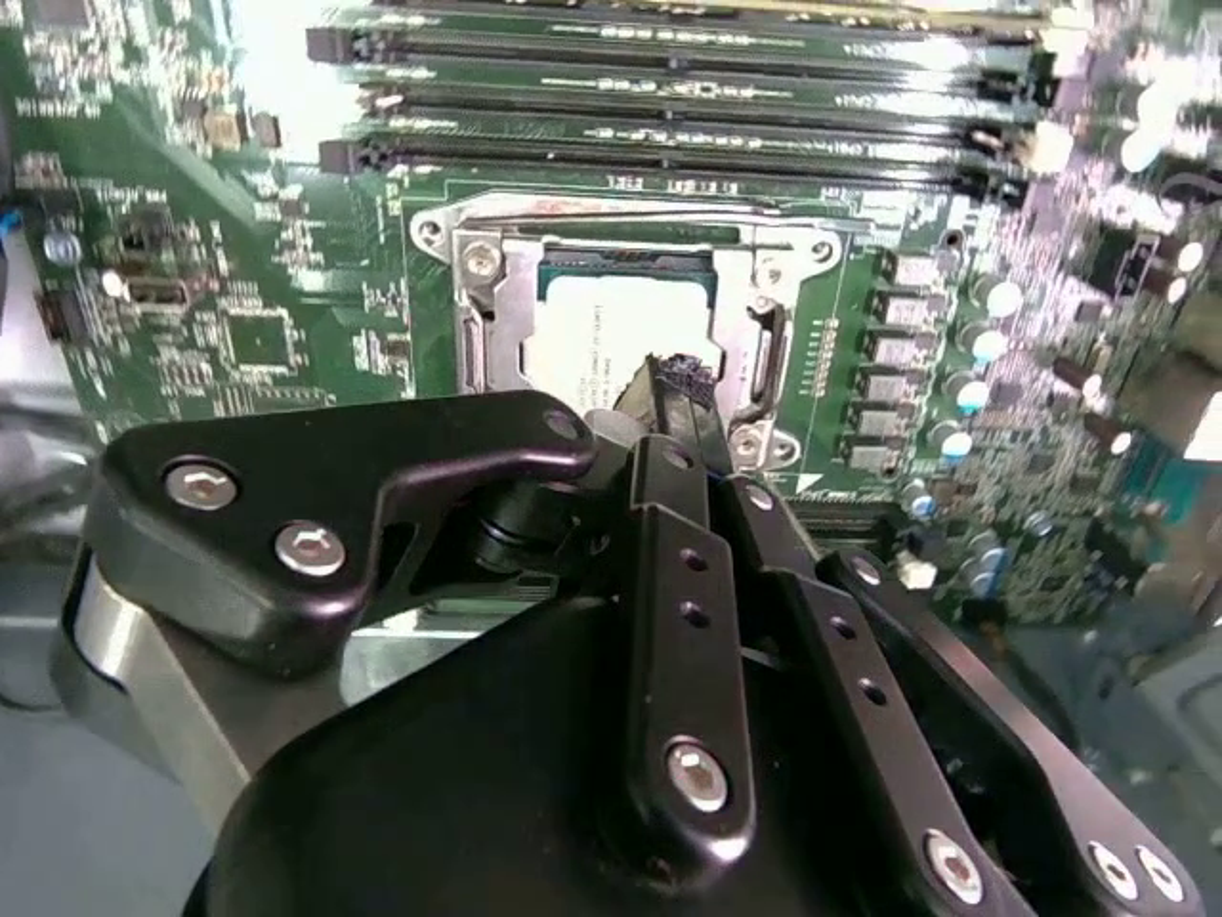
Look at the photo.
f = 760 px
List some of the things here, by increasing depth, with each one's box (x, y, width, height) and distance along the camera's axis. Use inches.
black RAM slot: [319, 138, 706, 68], 6.7 in
black RAM slot: [361, 109, 645, 65], 6.7 in
silver cylindrical capacitor: [1157, 235, 50, 38], 6.8 in
silver cylindrical capacitor: [1142, 264, 46, 40], 7.0 in
silver cylindrical capacitor: [972, 273, 51, 48], 7.2 in
green computer motherboard: [0, 0, 1222, 621], 7.3 in
silver cylindrical capacitor: [959, 321, 49, 44], 7.4 in
silver cylindrical capacitor: [943, 371, 48, 44], 7.7 in
silver cylindrical capacitor: [1052, 355, 50, 44], 7.7 in
silver cylindrical capacitor: [1083, 413, 49, 44], 7.9 in
silver cylindrical capacitor: [928, 420, 44, 42], 7.9 in
silver cylindrical capacitor: [899, 478, 37, 42], 8.4 in
silver cylindrical capacitor: [1023, 510, 31, 29], 8.8 in
silver cylindrical capacitor: [968, 529, 38, 42], 8.8 in
silver cylindrical capacitor: [959, 560, 38, 38], 8.9 in

